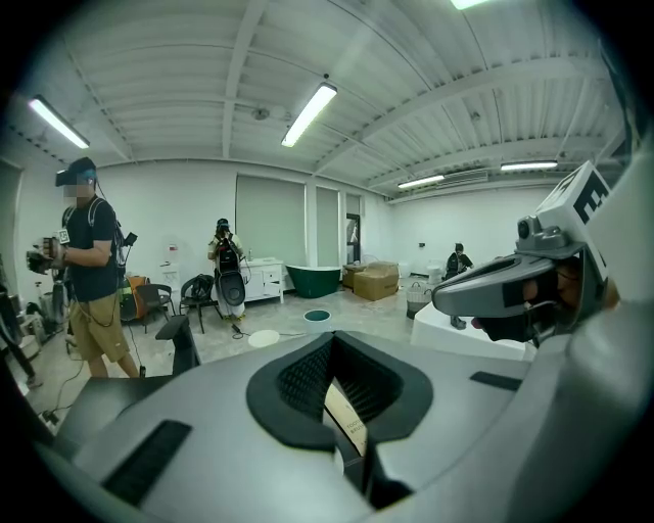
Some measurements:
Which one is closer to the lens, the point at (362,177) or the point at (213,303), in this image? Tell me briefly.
The closer one is the point at (213,303).
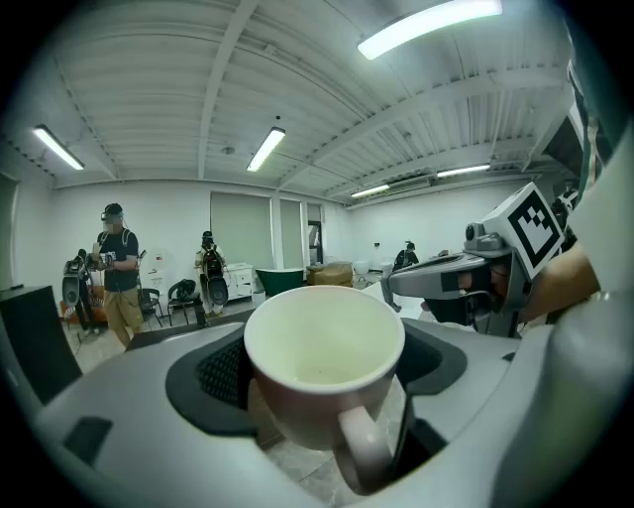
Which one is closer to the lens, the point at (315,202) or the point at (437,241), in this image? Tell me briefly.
The closer one is the point at (437,241).
